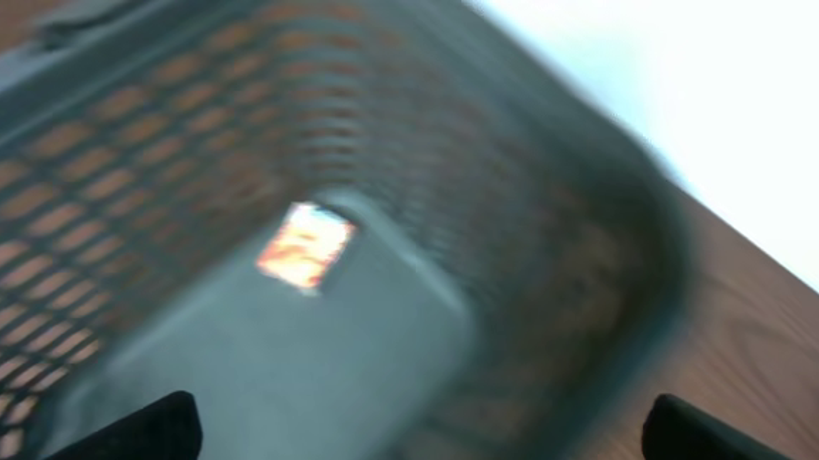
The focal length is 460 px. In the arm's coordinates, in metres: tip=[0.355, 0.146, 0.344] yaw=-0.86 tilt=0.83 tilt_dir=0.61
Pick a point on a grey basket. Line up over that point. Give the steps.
Grey basket: at (183, 114)
Spot straight below the gripper: (379, 429)
Offset right in the picture ≈ -0.130 m
Offset up in the picture ≈ 0.180 m
Picture right, in the arm's axes = (cos(yaw), sin(yaw)) = (cos(-0.86), sin(-0.86)) = (0.652, -0.758)
Picture up, in the arm's axes = (-sin(yaw), cos(yaw)) = (0.758, 0.652)
Move = offset right × picture right + offset up × picture up = -0.130 × (0.652, -0.758) + 0.180 × (0.758, 0.652) = (0.052, 0.216) m
New position = tip + move = (0.355, 0.146) + (0.052, 0.216) = (0.407, 0.362) m
Distance to move = √(0.052² + 0.216²) = 0.222 m
Already lined up (within 0.02 m)? 0.222 ≥ 0.02, so no
